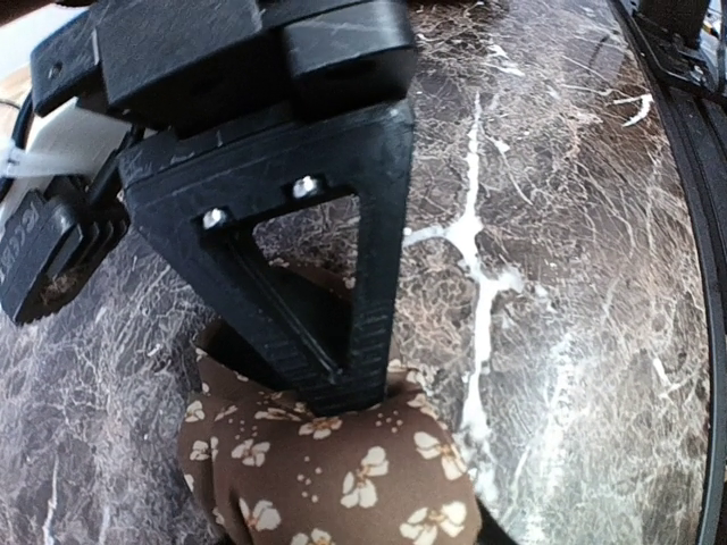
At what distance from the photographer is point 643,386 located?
10.8 centimetres

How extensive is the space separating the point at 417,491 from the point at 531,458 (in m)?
0.063

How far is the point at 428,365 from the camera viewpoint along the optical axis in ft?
0.410

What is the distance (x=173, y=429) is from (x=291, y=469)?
0.246 ft

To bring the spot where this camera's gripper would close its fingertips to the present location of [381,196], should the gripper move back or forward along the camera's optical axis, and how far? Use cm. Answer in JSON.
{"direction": "back", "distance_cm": 1.8}

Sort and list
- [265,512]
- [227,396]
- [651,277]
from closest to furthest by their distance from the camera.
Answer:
[265,512]
[227,396]
[651,277]

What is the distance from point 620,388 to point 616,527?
1.89 inches

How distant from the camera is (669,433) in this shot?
0.318 feet

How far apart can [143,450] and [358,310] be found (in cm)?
10.3

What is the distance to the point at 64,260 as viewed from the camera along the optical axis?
98mm

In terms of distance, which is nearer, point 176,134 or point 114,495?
point 176,134

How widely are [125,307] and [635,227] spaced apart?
22.9cm

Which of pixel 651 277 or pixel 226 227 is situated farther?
pixel 651 277

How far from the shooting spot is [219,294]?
0.268 feet

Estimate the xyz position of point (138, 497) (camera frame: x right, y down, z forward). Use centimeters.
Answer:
(-7.8, 8.1, 11.0)

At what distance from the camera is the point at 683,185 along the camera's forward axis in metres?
0.148

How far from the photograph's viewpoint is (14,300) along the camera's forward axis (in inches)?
3.57

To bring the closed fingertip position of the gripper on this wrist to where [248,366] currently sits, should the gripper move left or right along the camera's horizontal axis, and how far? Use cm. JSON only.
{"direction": "left", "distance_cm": 3.7}

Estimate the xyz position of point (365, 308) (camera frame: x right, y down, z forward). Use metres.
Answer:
(0.002, 0.008, 0.086)

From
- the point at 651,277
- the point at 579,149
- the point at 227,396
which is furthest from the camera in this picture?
the point at 579,149

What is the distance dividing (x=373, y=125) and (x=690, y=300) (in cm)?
15.0

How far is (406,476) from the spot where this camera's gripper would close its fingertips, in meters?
0.032

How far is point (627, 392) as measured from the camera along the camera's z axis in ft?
0.354

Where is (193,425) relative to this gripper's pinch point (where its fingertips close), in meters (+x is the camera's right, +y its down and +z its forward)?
(-0.051, -0.008, 0.013)

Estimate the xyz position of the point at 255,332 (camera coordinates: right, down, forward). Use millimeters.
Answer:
(-23, 13, 86)

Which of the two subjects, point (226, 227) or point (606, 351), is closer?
point (226, 227)

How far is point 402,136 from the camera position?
2.71 inches
